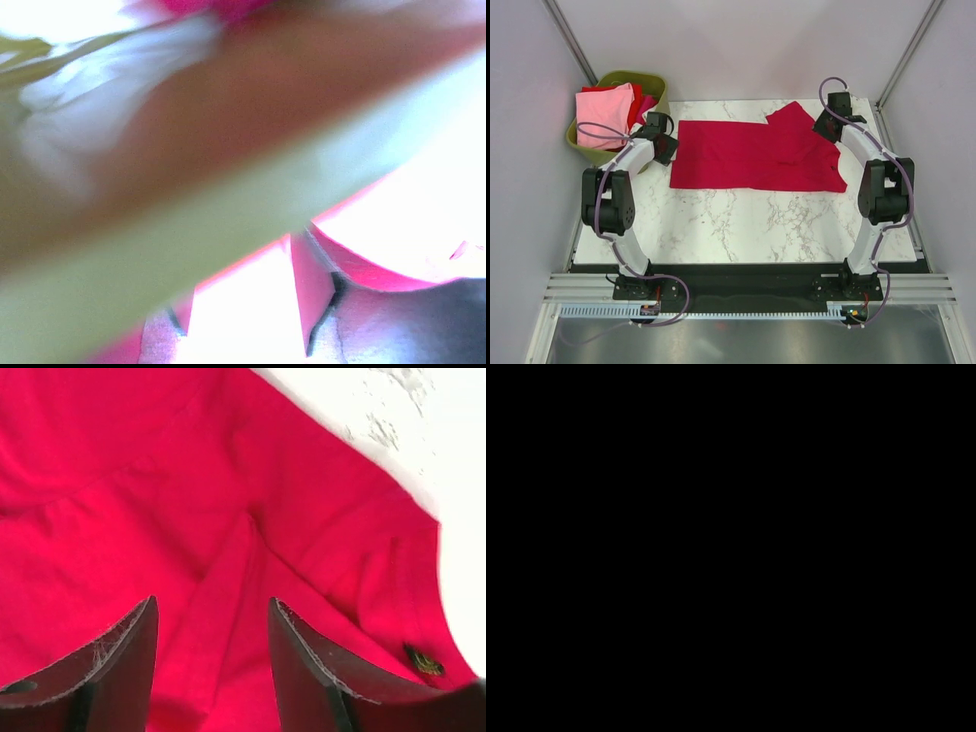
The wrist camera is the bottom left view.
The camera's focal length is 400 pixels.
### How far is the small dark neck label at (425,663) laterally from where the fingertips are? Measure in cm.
11.5 centimetres right.

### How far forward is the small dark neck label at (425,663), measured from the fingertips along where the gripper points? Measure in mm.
14 millimetres in the pointing direction.

